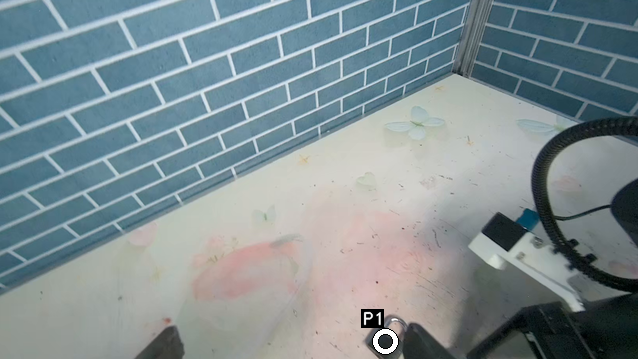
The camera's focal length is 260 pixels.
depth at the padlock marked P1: 30.4 cm
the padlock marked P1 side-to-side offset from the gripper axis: right 11.3 cm
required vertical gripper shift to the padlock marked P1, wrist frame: down 19.9 cm
